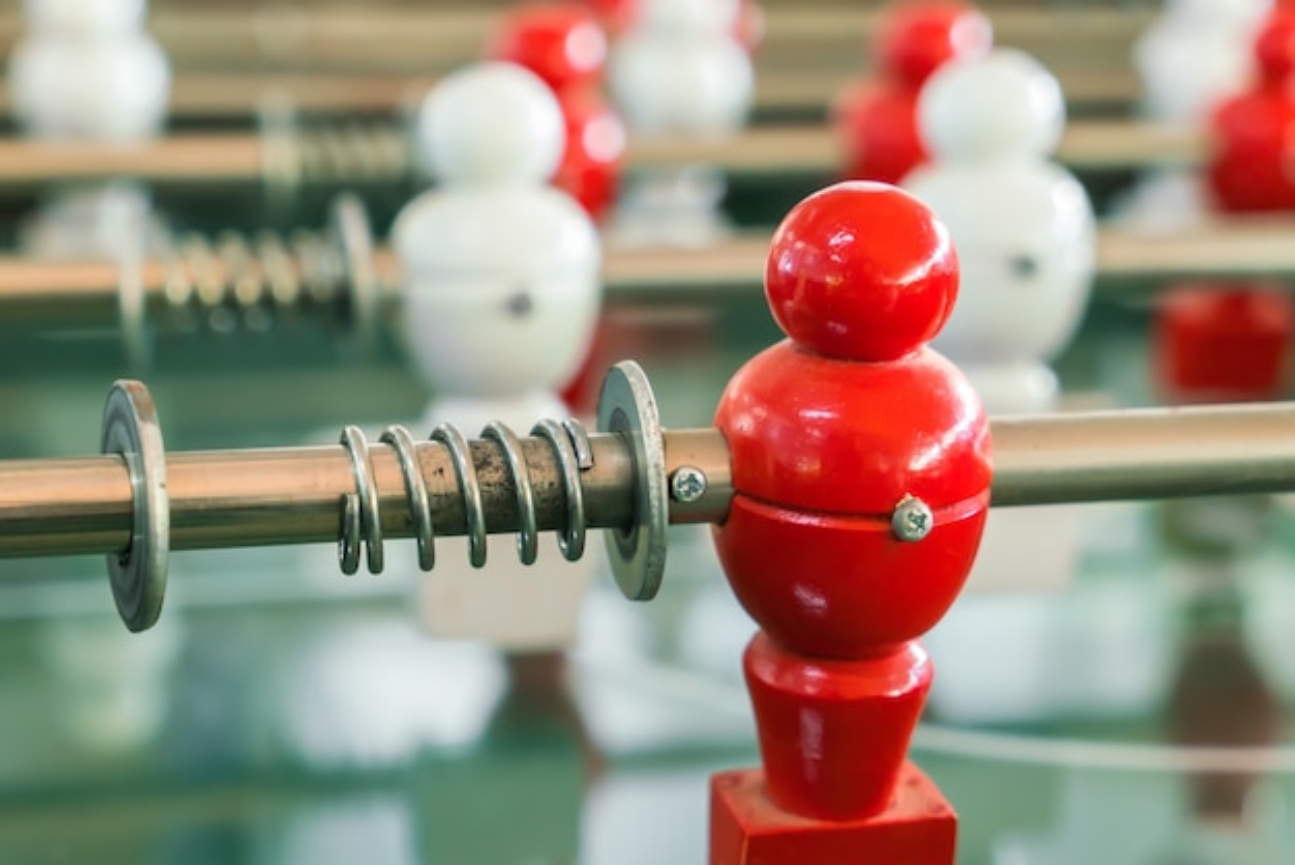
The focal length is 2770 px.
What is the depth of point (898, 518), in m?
0.42
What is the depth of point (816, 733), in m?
0.45
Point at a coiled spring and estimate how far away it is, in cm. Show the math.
Location: (470, 493)
Edge pixels: (342, 508), (592, 464)
Size in pixels = sqrt((592 - 342)^2 + (508 - 464)^2) = 254 px
Physical size ≈ 3.9 cm
Depth = focal length * physical size / size in pixels = 2770 * 3.9 / 254 = 42.5 cm
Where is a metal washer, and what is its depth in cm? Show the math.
Location: (145, 503)
Edge pixels: (133, 381), (145, 630)
Size in pixels = sqrt((145 - 133)^2 + (630 - 381)^2) = 249 px
Physical size ≈ 3.7 cm
Depth = focal length * physical size / size in pixels = 2770 * 3.7 / 249 = 41.2 cm
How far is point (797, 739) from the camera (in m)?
0.45
